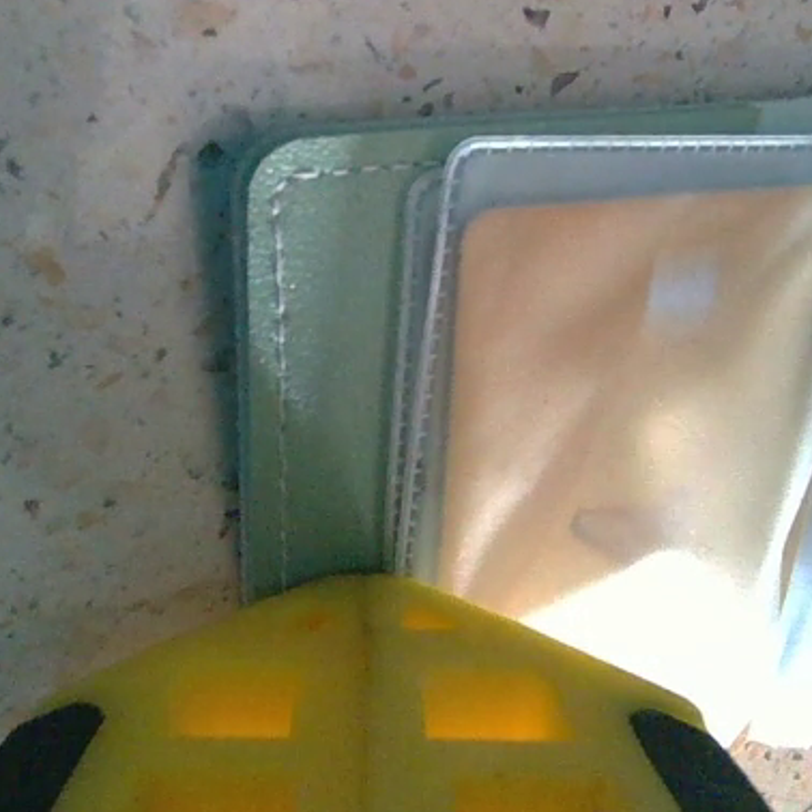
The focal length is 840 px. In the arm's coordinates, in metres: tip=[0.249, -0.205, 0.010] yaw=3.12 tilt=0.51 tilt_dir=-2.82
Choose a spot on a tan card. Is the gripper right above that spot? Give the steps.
Tan card: at (632, 379)
Spot straight below the gripper: (352, 603)
Offset right in the image ~ 0.028 m
Offset up in the image ~ 0.027 m
Image right, in the arm's axes = (cos(yaw), sin(yaw)) = (cos(3.12), sin(3.12)) = (-1.000, 0.022)
Image up, in the arm's axes = (-sin(yaw), cos(yaw)) = (-0.022, -1.000)
Move = offset right * image right + offset up * image up = 0.028 * (-1.000, 0.022) + 0.027 * (-0.022, -1.000) = (-0.029, -0.026) m
New position = tip + move = (0.249, -0.205) + (-0.029, -0.026) = (0.220, -0.231) m
Length of the move = sqrt((-0.029)**2 + (-0.026)**2) = 0.039 m
Lined up (within 0.02 m)? 0.039 >= 0.02, so no
